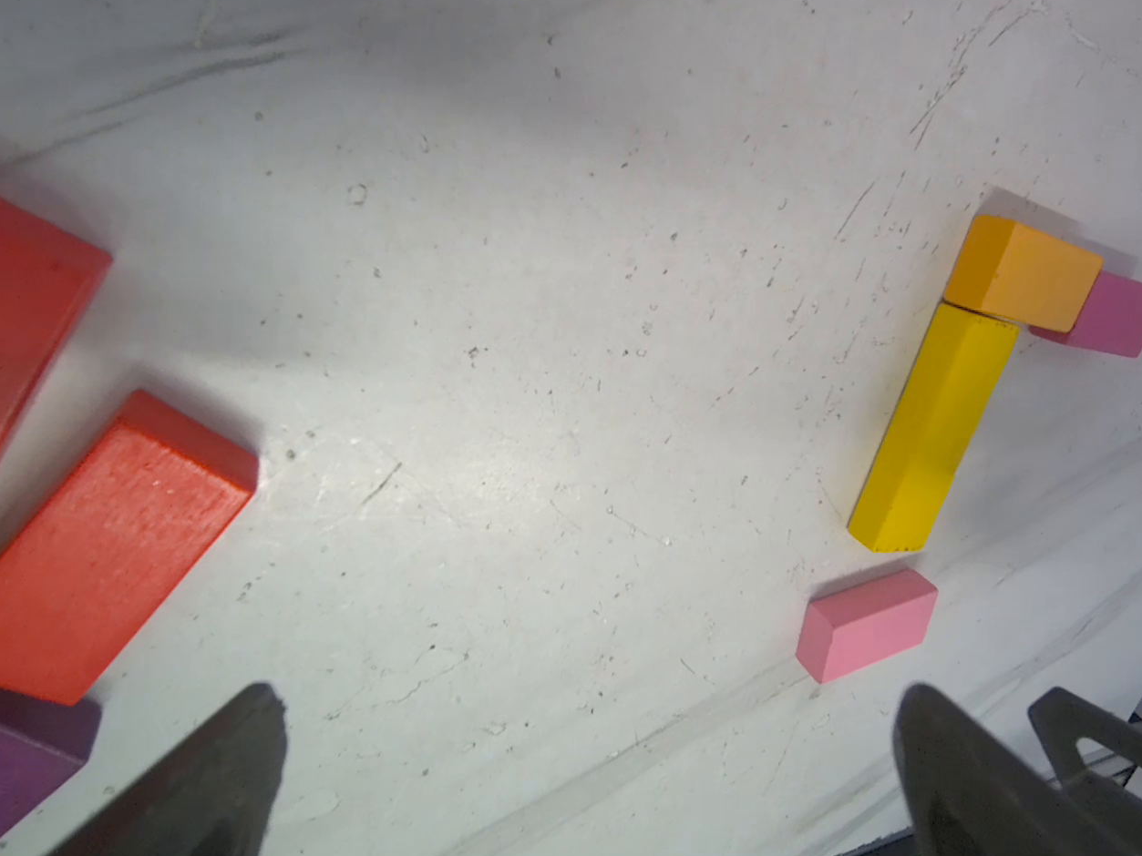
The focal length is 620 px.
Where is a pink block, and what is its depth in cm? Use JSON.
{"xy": [862, 624], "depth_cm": 24.8}
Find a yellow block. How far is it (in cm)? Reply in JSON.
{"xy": [966, 351], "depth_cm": 21.4}
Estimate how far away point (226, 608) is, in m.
0.15
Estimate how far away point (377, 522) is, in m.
0.16
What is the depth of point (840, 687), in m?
0.29
